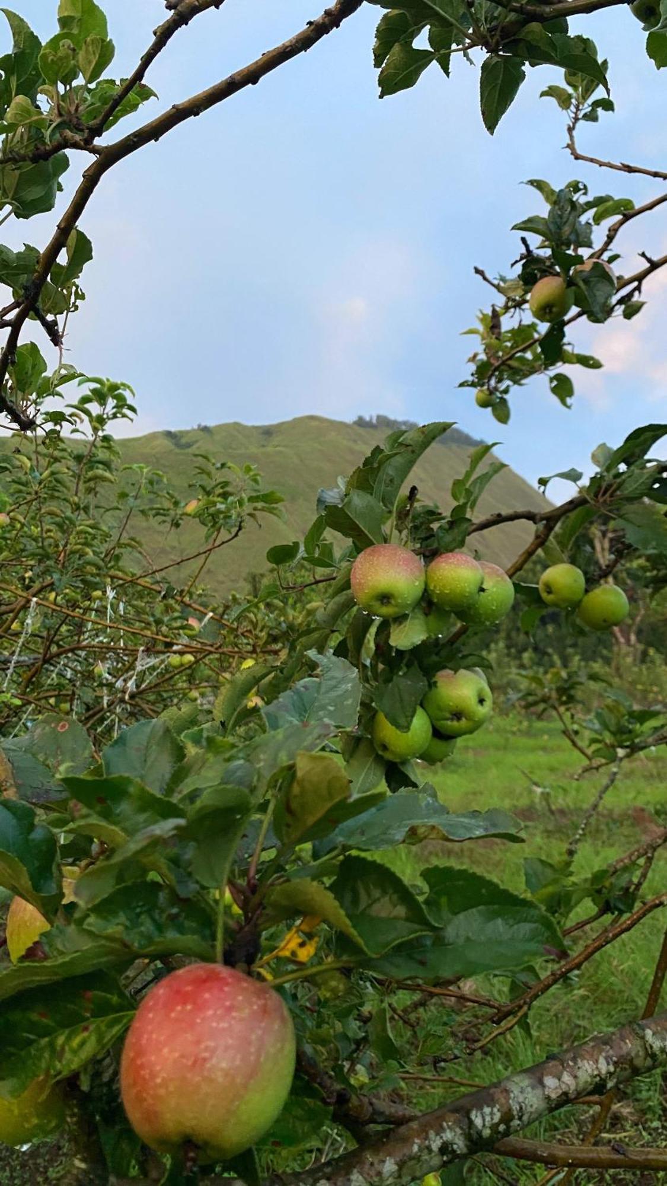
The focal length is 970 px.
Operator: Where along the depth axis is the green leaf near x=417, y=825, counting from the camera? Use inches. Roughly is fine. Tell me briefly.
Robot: Around 16 inches.
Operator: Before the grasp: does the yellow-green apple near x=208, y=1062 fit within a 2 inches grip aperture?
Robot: no
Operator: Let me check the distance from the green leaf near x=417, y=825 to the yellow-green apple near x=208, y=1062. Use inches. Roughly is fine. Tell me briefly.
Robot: Around 5 inches.
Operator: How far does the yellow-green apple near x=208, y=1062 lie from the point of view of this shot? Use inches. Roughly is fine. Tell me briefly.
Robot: The yellow-green apple near x=208, y=1062 sits about 14 inches away.
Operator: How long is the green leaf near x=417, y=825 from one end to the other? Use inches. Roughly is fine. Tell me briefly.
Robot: Approximately 3 inches.
